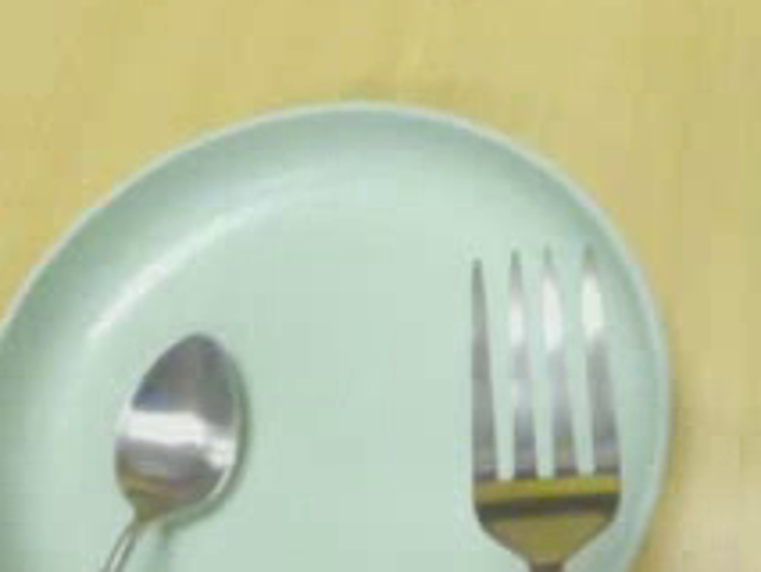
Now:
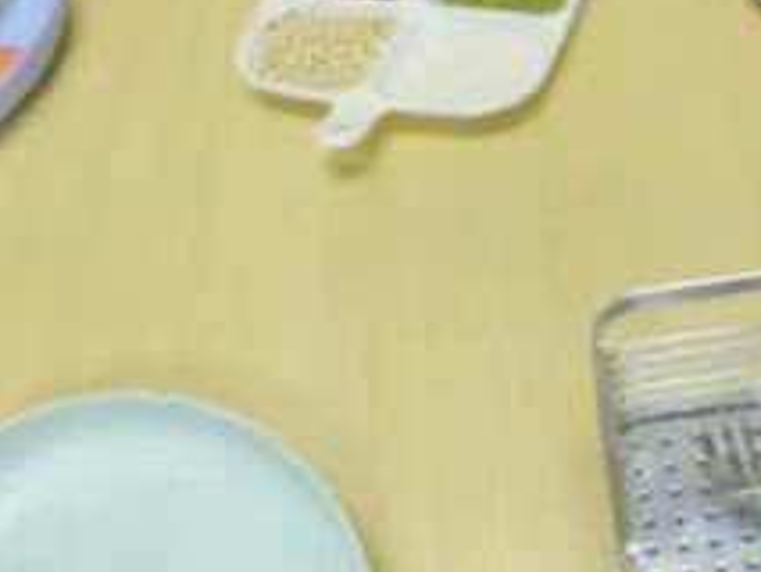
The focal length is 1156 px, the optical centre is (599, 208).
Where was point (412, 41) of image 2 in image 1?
out of view
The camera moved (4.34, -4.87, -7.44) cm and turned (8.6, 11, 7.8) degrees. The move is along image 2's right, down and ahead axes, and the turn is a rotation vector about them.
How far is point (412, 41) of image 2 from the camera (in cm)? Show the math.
Match in image 1: out of view, so can't triangulate
Depth ≈ 53.3 cm
